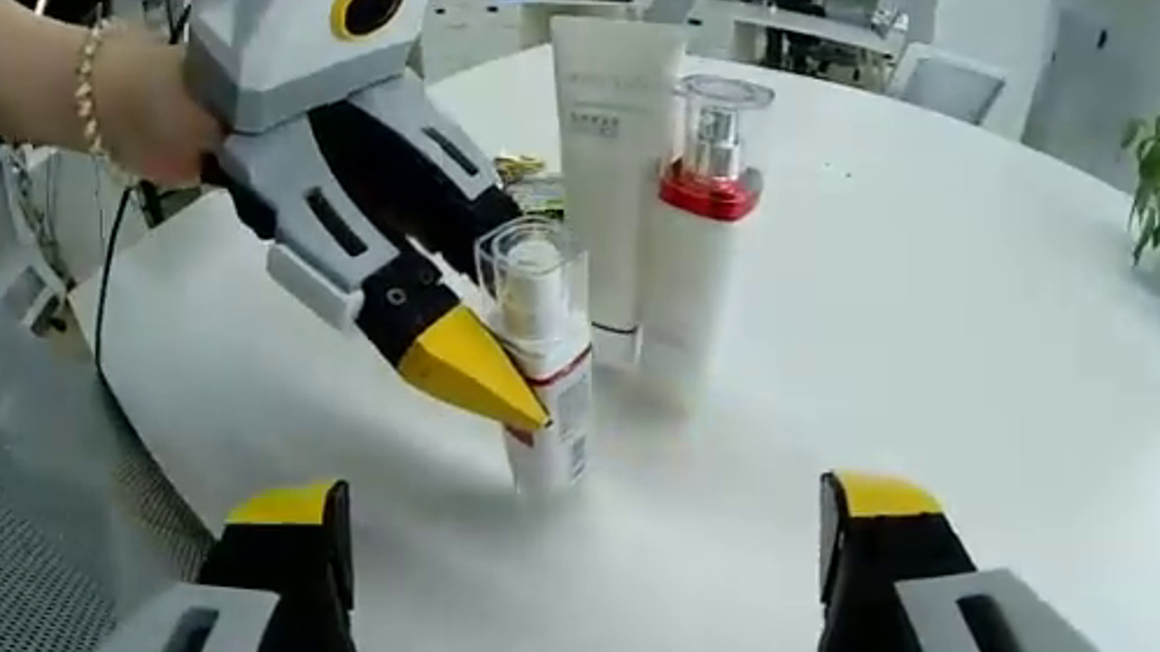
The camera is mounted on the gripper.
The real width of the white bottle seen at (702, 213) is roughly 4.2 cm.
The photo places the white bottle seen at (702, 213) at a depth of 18.8 cm.
